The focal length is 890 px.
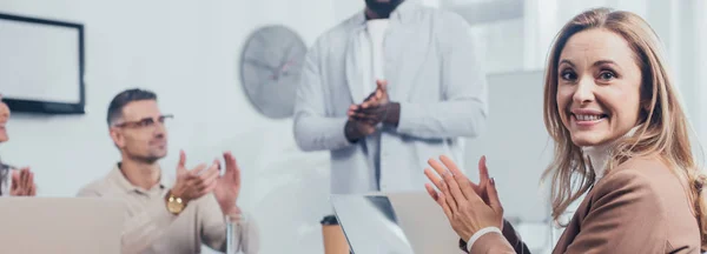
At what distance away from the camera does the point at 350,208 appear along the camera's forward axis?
1705mm

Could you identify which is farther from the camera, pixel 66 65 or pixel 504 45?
pixel 504 45

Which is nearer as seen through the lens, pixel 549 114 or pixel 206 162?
pixel 549 114

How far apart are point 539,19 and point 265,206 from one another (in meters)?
1.46

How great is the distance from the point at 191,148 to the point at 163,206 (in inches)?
25.5

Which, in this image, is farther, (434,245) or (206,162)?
(206,162)

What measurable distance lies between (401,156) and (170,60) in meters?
1.01

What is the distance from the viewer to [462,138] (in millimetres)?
3826

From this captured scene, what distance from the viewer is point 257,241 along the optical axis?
2.89m

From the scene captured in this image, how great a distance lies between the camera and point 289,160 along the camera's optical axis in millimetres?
3994

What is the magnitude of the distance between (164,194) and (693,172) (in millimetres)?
2177

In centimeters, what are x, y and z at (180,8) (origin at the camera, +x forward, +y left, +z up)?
(364, 71, 49)

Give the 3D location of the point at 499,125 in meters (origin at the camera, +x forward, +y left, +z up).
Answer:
(4.08, -0.67, 0.01)

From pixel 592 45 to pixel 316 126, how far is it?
7.41 ft

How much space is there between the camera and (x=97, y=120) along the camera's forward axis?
3389 millimetres

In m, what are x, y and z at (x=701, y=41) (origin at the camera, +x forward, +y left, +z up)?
(3.53, -1.38, 0.34)

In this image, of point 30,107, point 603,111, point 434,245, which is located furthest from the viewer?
point 30,107

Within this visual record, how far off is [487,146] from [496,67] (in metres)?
0.37

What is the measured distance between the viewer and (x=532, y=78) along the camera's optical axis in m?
3.94

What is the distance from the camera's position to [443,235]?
6.16 ft

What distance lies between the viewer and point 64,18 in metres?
3.34

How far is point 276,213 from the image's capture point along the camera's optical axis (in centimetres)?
393

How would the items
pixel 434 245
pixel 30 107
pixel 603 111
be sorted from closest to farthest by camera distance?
pixel 603 111 → pixel 434 245 → pixel 30 107
